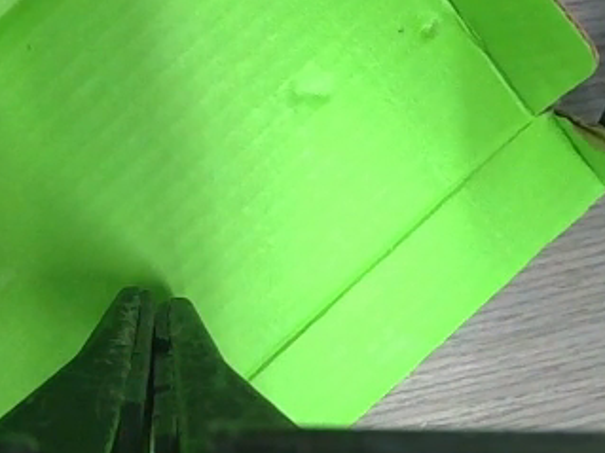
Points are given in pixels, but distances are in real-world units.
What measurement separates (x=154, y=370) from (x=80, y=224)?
4.6 centimetres

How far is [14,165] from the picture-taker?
135 mm

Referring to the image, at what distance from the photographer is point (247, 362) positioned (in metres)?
0.16

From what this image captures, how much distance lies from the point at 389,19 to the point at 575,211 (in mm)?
55

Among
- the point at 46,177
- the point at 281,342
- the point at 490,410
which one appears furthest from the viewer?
the point at 490,410

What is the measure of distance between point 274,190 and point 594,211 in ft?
0.23

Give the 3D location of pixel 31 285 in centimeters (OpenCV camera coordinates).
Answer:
(-4.8, 1.1, 14.0)

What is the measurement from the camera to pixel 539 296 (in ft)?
0.59

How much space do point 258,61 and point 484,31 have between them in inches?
1.69

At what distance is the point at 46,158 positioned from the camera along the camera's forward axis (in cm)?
13.7

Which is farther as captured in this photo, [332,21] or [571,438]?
[332,21]

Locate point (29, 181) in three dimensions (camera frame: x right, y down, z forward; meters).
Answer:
(-0.047, -0.008, 0.137)

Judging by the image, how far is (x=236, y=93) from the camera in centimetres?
14.5

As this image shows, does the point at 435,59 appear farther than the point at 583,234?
No

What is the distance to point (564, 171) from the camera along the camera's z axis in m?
0.17

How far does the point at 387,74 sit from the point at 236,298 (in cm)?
5.0

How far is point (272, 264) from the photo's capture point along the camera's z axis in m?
0.15

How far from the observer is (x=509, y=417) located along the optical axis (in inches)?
7.25

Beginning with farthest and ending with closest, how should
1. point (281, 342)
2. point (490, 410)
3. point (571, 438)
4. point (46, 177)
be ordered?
point (490, 410) > point (281, 342) > point (46, 177) > point (571, 438)

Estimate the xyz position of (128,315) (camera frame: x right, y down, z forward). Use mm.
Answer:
(-28, 14, 127)

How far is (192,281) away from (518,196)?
6.6 centimetres

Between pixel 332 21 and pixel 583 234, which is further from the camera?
pixel 583 234

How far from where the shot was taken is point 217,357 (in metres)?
0.11
